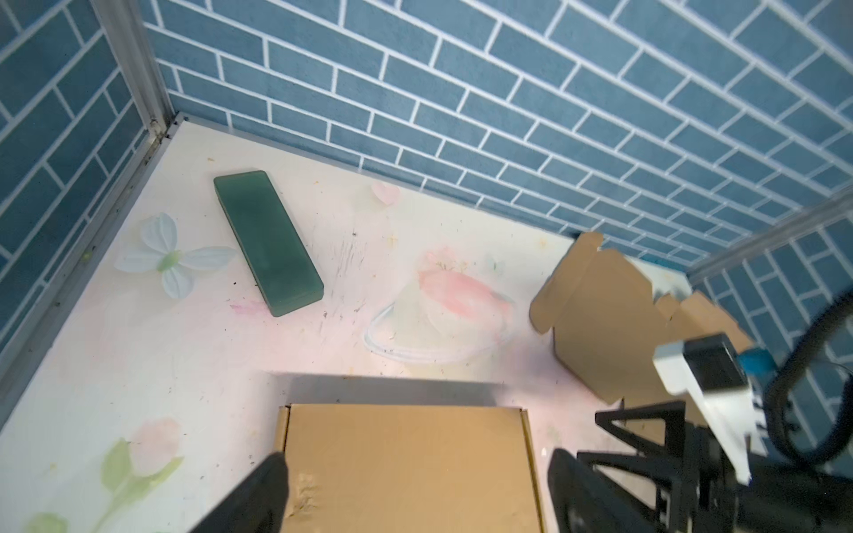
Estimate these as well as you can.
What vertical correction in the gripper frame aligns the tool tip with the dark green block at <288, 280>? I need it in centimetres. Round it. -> Down by 7 centimetres
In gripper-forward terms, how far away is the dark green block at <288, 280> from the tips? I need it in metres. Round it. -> 0.28 metres
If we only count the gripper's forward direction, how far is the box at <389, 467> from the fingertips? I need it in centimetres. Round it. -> 13 centimetres
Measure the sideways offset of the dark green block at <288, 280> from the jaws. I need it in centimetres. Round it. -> Left by 15 centimetres
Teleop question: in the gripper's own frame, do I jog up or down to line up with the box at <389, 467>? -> Down
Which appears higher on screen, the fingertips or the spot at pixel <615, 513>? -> The fingertips
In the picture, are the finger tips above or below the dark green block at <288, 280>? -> Below
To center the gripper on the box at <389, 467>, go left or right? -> Left
